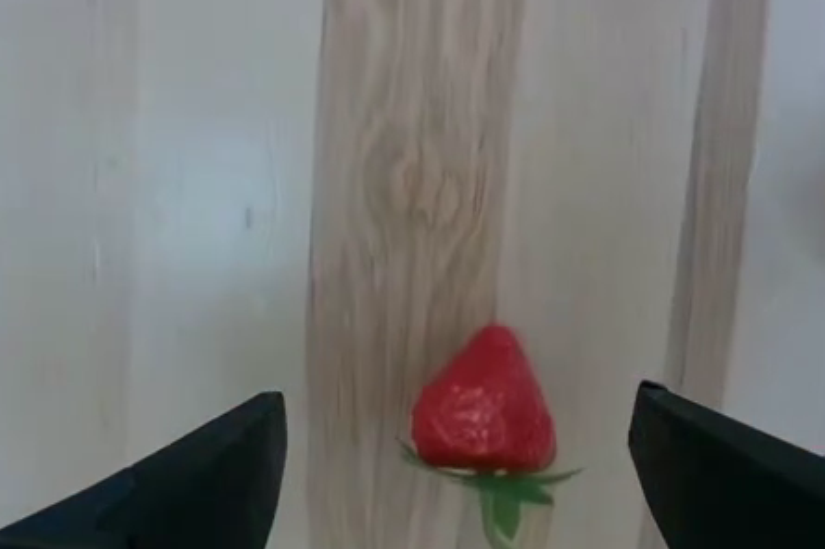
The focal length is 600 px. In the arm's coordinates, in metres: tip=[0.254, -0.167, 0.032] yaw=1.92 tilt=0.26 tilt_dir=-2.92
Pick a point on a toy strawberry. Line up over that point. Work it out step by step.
Toy strawberry: pixel (481, 431)
Where the gripper would land: (446, 397)
Gap right in the image ≈ 0.006 m
Gap up in the image ≈ -0.006 m
Image right, in the arm's axes = (cos(yaw), sin(yaw)) = (cos(1.92), sin(1.92)) = (-0.342, 0.940)
Image up, in the arm's axes = (-sin(yaw), cos(yaw)) = (-0.940, -0.342)
Move = gap right × image right + gap up × image up = 0.006 × (-0.342, 0.940) + (-0.006) × (-0.940, -0.342) = (0.004, 0.008) m
Goal = tip + move = (0.254, -0.167) + (0.004, 0.008) = (0.258, -0.159) m
Length of the move = √(0.004² + 0.008²) = 0.009 m
Lined up to begin with (within 0.02 m)? 0.009 < 0.02, so yes
